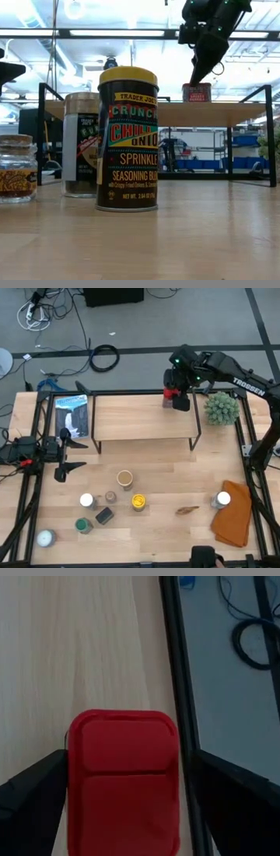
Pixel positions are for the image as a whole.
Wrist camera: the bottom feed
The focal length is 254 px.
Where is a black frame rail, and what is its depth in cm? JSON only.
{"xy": [185, 693], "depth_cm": 33.4}
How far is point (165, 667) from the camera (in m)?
0.351
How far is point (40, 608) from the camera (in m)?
0.189
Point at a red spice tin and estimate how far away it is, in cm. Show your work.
Location: (122, 779)
Edges: (68, 783), (178, 783)
Span in the image = 178 - 68 = 110 px
Actual span ≈ 4.6 cm
Depth = focal length · actual span / span in the image = 254 · 4.6 / 110 = 10.6 cm
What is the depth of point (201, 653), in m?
1.251
